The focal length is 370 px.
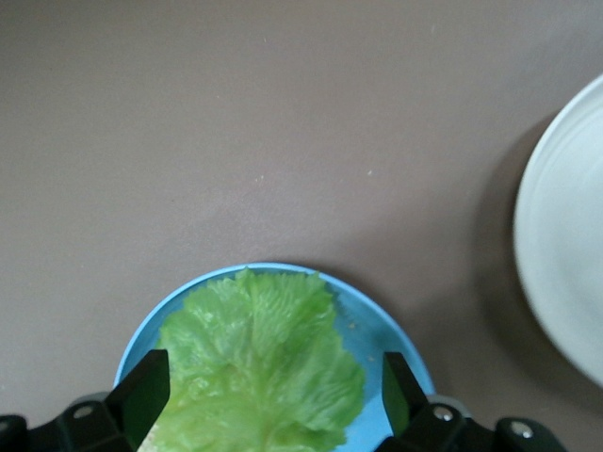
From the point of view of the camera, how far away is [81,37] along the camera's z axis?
0.877 feet

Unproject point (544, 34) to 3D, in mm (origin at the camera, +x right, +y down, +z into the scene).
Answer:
(146, -117, 219)

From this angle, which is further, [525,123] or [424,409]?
[525,123]

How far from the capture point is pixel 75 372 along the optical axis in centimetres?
26.4

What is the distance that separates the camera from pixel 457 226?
0.225 metres

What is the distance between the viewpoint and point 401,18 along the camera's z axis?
0.763 feet

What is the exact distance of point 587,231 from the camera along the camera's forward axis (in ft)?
0.683

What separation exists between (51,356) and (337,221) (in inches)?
9.16

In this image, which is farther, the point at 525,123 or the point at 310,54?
the point at 310,54

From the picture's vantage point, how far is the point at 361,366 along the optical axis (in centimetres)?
20.9

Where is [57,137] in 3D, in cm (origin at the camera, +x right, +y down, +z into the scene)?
(-18.3, -6.7, 26.9)

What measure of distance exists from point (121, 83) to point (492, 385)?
1.056ft

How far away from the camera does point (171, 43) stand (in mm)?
257

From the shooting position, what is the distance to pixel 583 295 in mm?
204

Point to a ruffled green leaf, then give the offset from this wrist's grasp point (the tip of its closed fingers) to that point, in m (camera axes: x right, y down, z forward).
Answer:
(259, 368), offset (-0.014, 0.020, 0.041)

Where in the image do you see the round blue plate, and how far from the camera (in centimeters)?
(382,333), 21.7 centimeters

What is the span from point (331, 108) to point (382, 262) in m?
0.105

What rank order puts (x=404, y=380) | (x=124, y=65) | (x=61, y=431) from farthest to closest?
(x=124, y=65), (x=404, y=380), (x=61, y=431)
